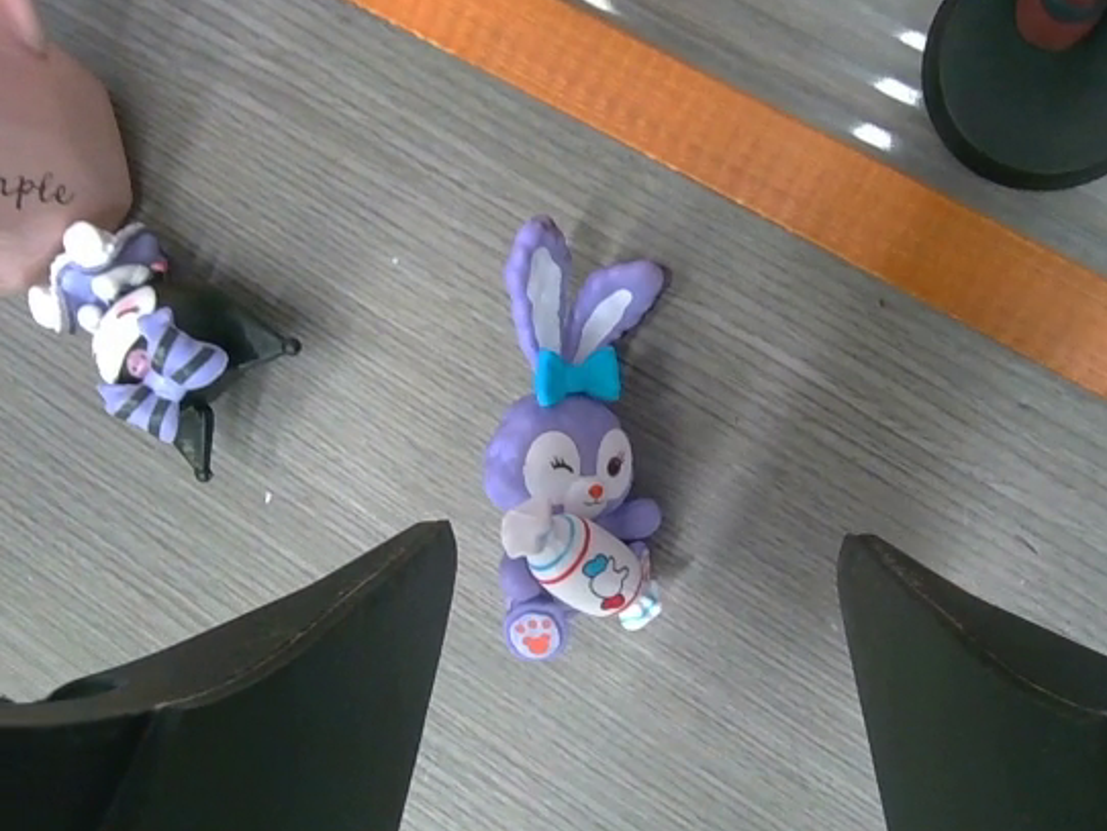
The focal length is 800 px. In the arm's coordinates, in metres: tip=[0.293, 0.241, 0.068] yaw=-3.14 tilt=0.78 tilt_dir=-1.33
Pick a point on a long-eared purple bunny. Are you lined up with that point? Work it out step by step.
Long-eared purple bunny: at (568, 470)
Going straight down, the gripper lands at: (691, 497)
Gap right in the image ≈ -0.021 m
Gap up in the image ≈ 0.010 m
Image right, in the arm's axes = (cos(yaw), sin(yaw)) = (cos(-3.14), sin(-3.14)) = (-1.000, -0.002)
Image up, in the arm's axes = (-sin(yaw), cos(yaw)) = (0.002, -1.000)
Move = gap right * image right + gap up * image up = -0.021 * (-1.000, -0.002) + 0.010 * (0.002, -1.000) = (0.021, -0.010) m
New position = tip + move = (0.293, 0.241) + (0.021, -0.010) = (0.314, 0.231) m
Distance to move = sqrt(0.021^2 + (-0.010)^2) = 0.023 m
Lined up (within 0.02 m)? 0.023 >= 0.02, so no
